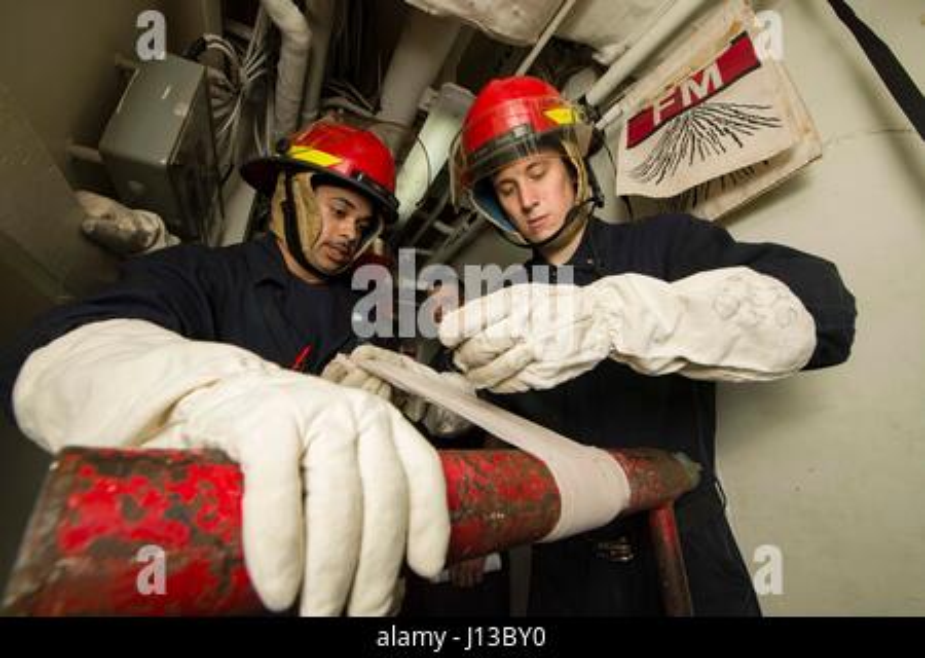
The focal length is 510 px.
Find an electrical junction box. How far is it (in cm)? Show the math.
Position in the image: (167, 149)
Opposite edges: (153, 60), (186, 239)
Apparent span = sqrt((186 - 153)^2 + (239 - 60)^2) = 182 px
True span ≈ 34.0 cm
Depth = focal length * true span / apparent span = 510 * 34.0 / 182 = 95.3 cm
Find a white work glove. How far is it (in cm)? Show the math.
Position in the image: (278, 443)
Opposite edges: (44, 348), (442, 554)
Apparent span = sqrt((442 - 44)^2 + (554 - 348)^2) = 448 px
True span ≈ 34.5 cm
Depth = focal length * true span / apparent span = 510 * 34.5 / 448 = 39.3 cm
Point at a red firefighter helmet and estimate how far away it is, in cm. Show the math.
Position in the image: (516, 138)
Opposite edges: (455, 198), (566, 99)
Apparent span = sqrt((566 - 455)^2 + (198 - 99)^2) = 149 px
True span ≈ 27.7 cm
Depth = focal length * true span / apparent span = 510 * 27.7 / 149 = 94.8 cm
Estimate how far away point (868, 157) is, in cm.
74.2
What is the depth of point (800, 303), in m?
0.63
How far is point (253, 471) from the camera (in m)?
0.35
